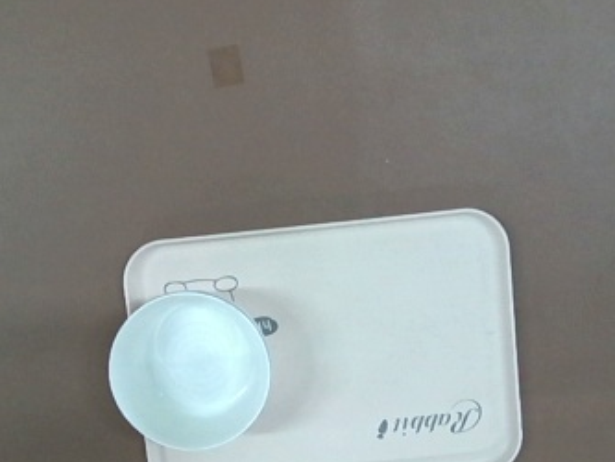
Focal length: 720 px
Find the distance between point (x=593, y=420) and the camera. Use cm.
58.1cm, roughly.
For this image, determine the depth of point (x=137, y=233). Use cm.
It's roughly 57.1cm from the lens.
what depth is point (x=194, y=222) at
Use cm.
Maybe 57.0cm.
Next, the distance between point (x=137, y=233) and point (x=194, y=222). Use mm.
Close to 47mm.
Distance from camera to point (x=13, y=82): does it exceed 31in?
No
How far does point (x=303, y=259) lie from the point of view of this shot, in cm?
Its depth is about 57.1cm.
